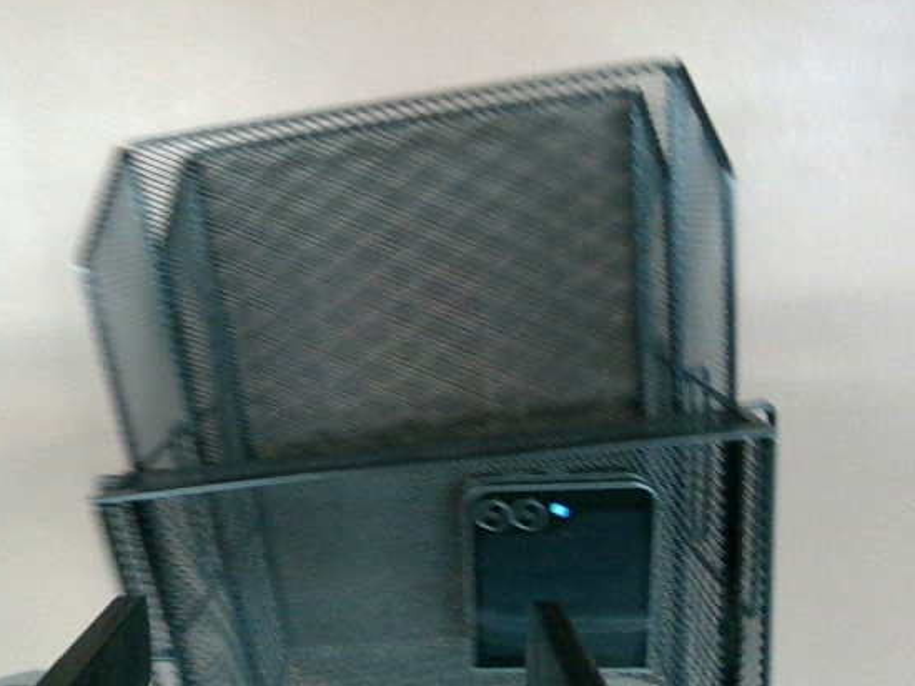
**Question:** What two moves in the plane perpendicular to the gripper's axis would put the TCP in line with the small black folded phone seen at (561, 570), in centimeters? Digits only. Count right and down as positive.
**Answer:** [8.0, 2.4]

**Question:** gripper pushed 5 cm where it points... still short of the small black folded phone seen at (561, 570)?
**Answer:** Yes

